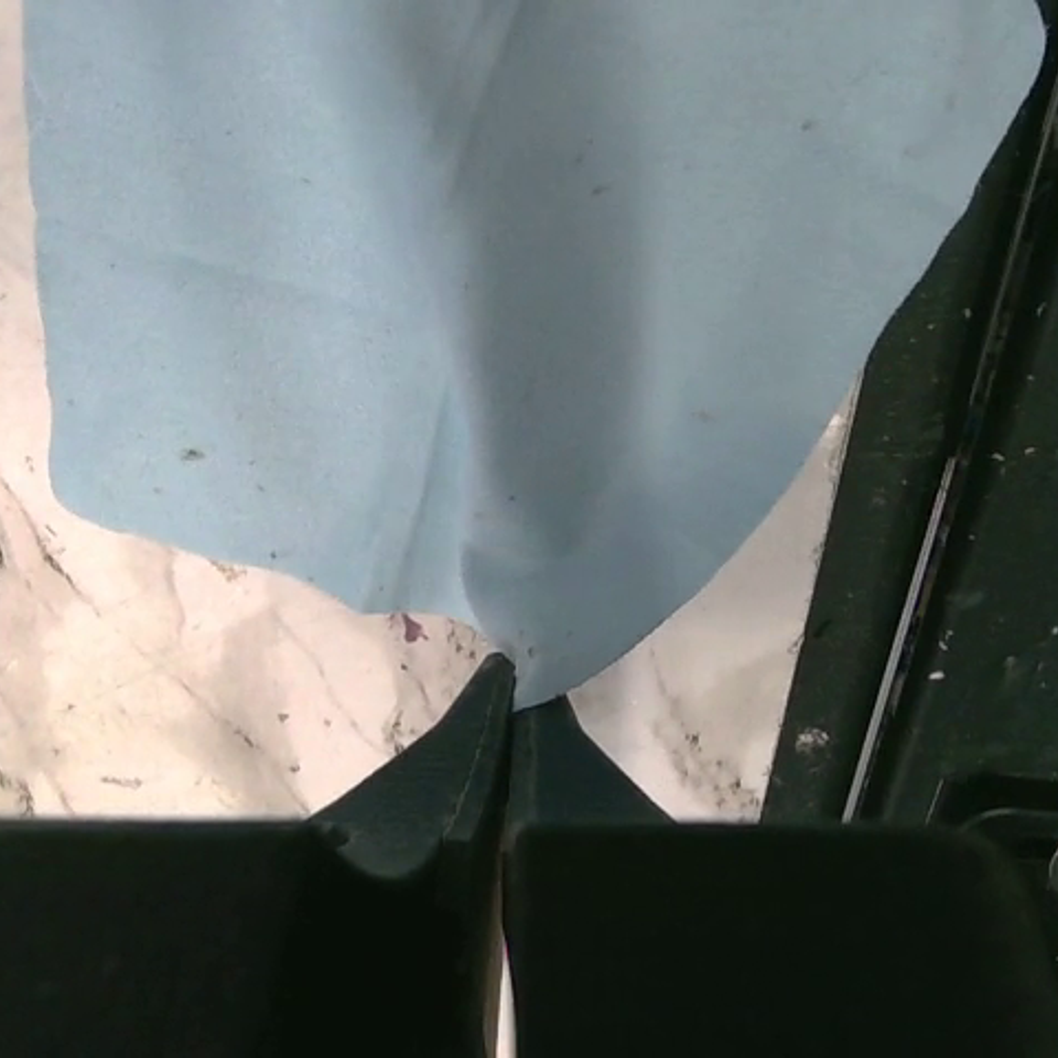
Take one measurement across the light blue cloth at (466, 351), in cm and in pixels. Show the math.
Real size ≈ 13.4 cm
Endpoints: (49, 351), (867, 351)
Apparent size = 867 − 49 = 818 px
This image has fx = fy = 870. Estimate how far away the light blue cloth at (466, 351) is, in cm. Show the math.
Distance = focal length × real size / apparent size = 870 × 13.4 / 818 = 14.3 cm
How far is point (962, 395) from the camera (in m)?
0.138
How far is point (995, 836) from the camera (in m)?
0.178
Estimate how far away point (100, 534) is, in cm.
16.2
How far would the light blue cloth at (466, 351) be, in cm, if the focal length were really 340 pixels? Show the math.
Distance = focal length × real size / apparent size = 340 × 13.4 / 818 = 5.6 cm
